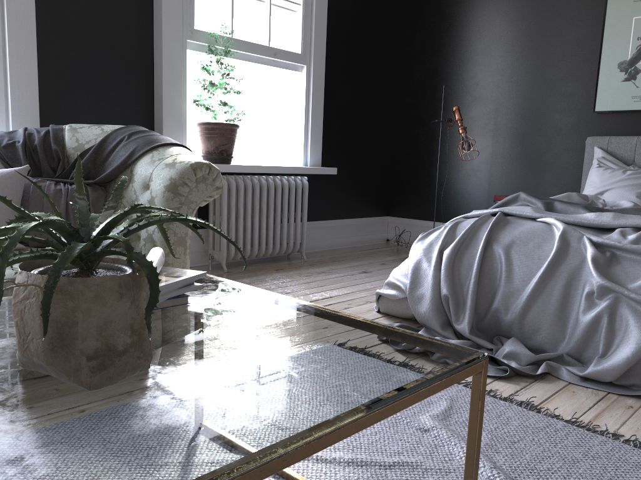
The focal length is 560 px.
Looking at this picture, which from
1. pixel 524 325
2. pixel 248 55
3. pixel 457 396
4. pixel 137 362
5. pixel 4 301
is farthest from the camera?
pixel 248 55

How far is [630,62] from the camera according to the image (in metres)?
4.92

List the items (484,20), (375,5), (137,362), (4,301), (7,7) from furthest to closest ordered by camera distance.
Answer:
1. (375,5)
2. (484,20)
3. (7,7)
4. (4,301)
5. (137,362)

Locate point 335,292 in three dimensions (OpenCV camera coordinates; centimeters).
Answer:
(11, 31, 416)

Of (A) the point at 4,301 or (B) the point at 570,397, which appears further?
(B) the point at 570,397

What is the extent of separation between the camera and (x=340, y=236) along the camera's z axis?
20.8ft

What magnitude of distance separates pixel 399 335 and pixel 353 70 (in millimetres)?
5339

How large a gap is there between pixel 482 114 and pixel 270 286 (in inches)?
128

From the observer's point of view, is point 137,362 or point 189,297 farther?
point 189,297

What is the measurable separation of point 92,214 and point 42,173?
7.73 feet

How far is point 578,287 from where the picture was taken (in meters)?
2.75

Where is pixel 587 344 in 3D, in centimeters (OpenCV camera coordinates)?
(127, 44, 264)

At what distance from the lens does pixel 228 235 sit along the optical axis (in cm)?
496

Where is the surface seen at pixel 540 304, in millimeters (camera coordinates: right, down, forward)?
(1110, 271, 2801)

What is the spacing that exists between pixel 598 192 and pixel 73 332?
4.55m

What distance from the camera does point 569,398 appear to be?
7.81ft

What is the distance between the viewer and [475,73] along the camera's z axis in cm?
600

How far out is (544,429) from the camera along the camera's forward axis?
81.3 inches

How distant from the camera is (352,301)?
12.8 ft

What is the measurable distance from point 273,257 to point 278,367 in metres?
4.50

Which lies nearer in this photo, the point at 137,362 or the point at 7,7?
the point at 137,362

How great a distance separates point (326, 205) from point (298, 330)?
488 cm

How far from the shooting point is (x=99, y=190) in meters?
3.15
